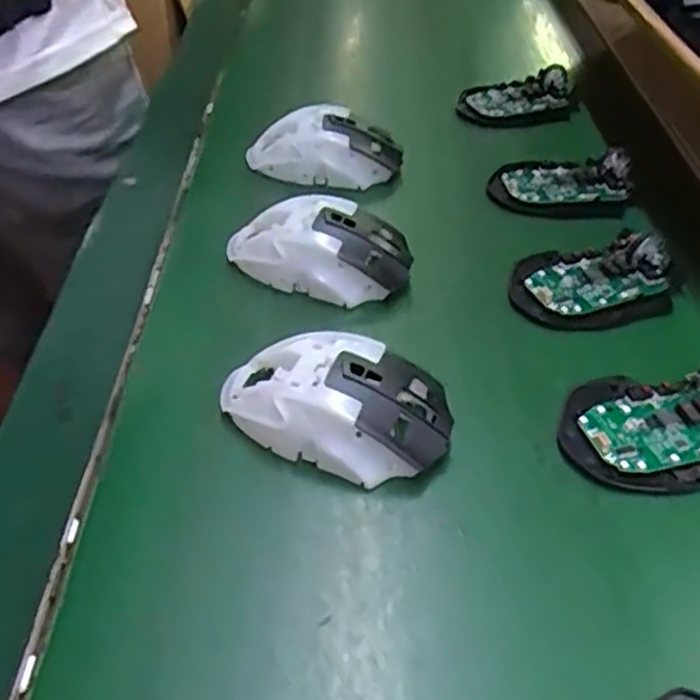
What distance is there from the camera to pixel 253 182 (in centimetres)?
52.2

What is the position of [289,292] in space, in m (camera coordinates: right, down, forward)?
(-0.036, -0.034, 0.423)

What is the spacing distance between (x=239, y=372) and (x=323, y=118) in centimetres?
23.3

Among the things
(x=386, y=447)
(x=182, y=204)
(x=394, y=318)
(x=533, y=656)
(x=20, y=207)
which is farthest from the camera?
(x=20, y=207)

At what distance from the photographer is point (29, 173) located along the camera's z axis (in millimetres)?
599

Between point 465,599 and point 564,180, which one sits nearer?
point 465,599

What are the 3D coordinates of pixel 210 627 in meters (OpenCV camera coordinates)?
(-0.058, 0.116, 0.298)

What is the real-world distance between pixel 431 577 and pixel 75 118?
1.557 feet

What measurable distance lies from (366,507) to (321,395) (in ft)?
0.181

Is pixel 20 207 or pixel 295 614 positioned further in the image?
pixel 20 207

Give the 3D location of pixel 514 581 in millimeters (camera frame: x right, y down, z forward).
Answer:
(69, 97, 299)

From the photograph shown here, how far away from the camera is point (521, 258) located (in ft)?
1.532

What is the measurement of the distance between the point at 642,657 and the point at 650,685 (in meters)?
0.011

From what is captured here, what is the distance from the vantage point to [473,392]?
0.376 m

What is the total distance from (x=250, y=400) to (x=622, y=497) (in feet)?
0.599

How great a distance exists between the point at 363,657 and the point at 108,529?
5.21 inches

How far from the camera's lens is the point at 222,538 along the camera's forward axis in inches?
12.80

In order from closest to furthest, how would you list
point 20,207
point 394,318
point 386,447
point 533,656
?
point 533,656
point 386,447
point 394,318
point 20,207

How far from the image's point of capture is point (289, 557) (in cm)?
31.5

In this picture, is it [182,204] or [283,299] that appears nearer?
[283,299]

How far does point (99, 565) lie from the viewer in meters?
0.313

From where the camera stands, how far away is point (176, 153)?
1.821 feet

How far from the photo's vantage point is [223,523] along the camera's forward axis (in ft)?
1.083
